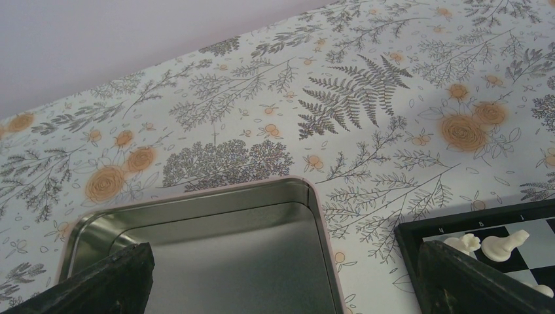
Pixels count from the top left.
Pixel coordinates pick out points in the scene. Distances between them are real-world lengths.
The direct distance between the spot at [232, 89] and the spot at [112, 190] works out to 0.168 metres.
Looking at the spot at [436, 178] and the spot at [51, 154], the camera sits closer to the spot at [436, 178].
The range from the camera to the spot at [232, 89] is 0.338 metres.
The estimated depth of the spot at [357, 118] from the camera is 0.301 metres.
Ranking the spot at [284, 21] and the spot at [91, 14] by depth, the farther comes out as the spot at [284, 21].
The spot at [112, 190] has a depth from the camera of 0.280 metres.
